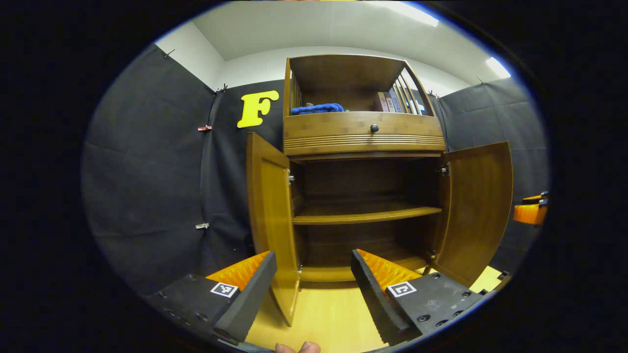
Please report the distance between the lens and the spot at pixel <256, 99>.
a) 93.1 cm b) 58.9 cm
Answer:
a) 93.1 cm
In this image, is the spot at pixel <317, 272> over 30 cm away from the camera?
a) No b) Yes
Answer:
b) Yes
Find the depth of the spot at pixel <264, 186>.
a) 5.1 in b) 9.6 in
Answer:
b) 9.6 in
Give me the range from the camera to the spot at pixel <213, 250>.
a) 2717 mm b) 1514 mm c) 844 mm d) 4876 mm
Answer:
c) 844 mm
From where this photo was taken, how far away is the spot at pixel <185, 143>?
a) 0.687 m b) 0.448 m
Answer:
a) 0.687 m
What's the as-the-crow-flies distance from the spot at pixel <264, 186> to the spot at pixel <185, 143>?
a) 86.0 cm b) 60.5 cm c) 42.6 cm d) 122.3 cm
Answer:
a) 86.0 cm
